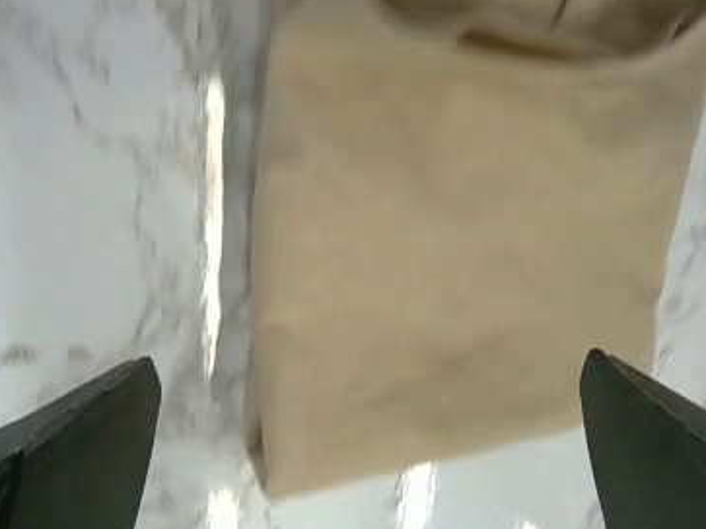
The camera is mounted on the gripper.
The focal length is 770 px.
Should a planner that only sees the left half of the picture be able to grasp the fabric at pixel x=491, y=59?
no
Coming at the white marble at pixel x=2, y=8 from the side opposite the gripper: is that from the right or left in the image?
left
